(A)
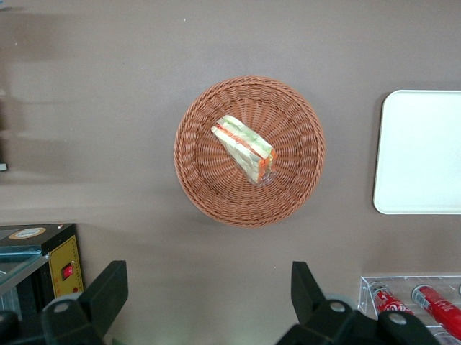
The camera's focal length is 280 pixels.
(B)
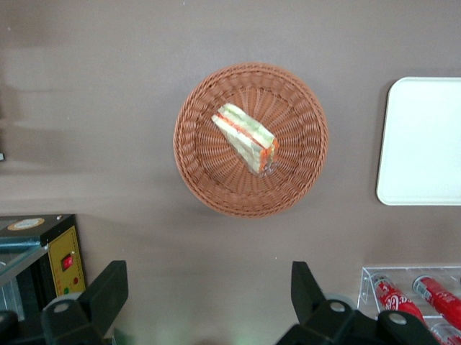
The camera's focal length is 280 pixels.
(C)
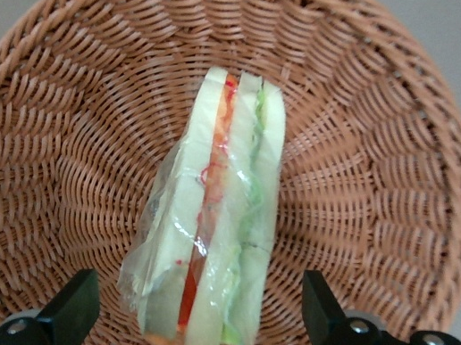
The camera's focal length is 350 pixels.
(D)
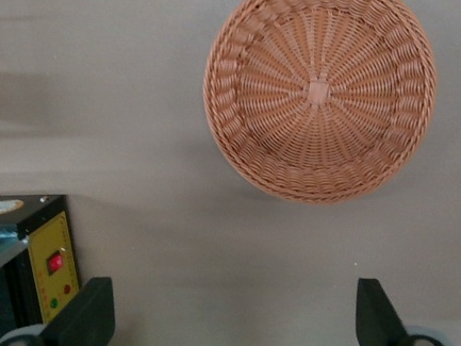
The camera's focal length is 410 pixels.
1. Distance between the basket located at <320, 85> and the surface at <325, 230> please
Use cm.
21.8 cm
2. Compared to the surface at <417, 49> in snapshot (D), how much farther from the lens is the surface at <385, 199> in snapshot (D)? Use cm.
11.0 cm
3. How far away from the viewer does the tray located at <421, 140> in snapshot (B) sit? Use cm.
57.7 cm
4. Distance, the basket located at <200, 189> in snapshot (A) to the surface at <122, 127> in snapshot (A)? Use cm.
20.8 cm
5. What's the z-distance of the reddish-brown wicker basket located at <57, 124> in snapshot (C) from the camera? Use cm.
22.6 cm
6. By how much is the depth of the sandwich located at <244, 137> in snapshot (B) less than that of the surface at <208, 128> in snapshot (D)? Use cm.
12.5 cm
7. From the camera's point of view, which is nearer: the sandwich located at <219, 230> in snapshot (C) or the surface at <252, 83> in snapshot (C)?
the sandwich located at <219, 230> in snapshot (C)
